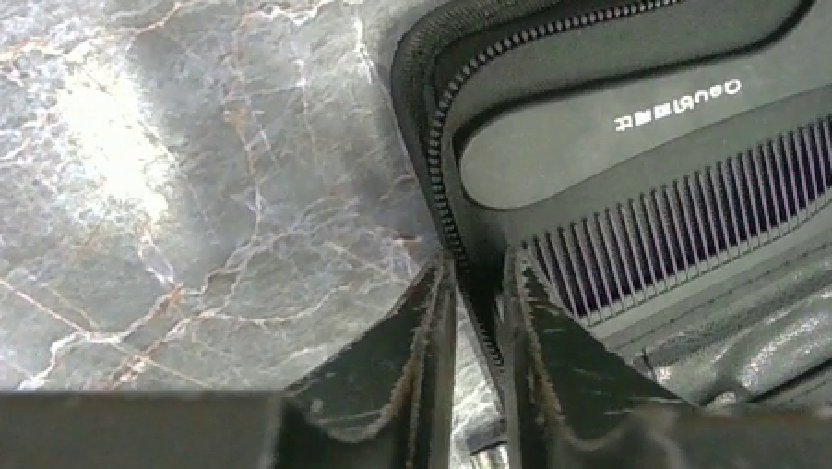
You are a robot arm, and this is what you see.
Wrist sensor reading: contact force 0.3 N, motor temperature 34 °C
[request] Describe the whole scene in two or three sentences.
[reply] A black case with a zipper around its edge lies open on a grey marbled surface with white and rust-coloured veins. Inside it are a smooth dark shape with pale lettering and a row of comb teeth. Two dark gripper fingers reach in from the bottom, and a bright reflection shines on the surface at the left.
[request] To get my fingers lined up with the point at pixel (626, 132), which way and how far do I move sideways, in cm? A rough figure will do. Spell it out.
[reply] Three centimetres to the right
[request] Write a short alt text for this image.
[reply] Gripper fingers at the edge of a black zippered case on grey marble.
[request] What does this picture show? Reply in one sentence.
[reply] A robot gripper's dark fingers are over the edge of an open black zippered case with comb teeth visible inside, on a grey marbled surface.
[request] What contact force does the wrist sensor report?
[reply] 0.3 N
